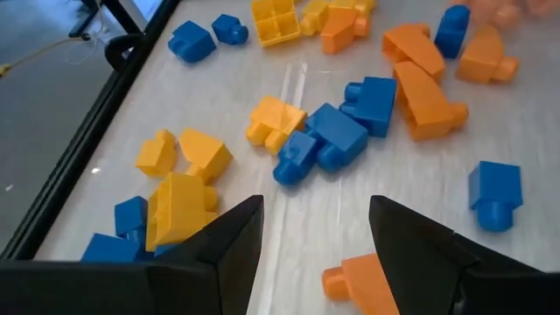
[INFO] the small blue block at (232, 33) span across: 2 in
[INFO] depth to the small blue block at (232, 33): 18 in
